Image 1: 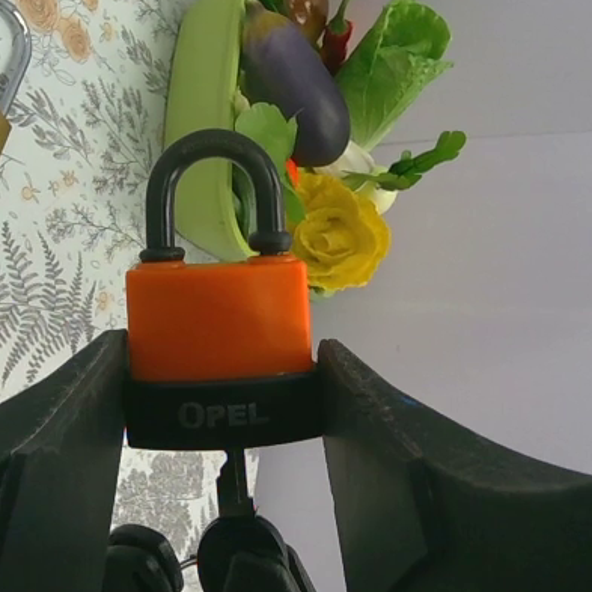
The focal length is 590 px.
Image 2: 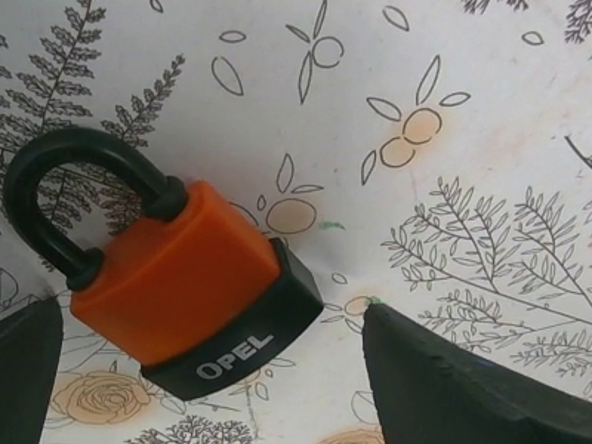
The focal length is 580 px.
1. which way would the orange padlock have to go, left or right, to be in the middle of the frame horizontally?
right
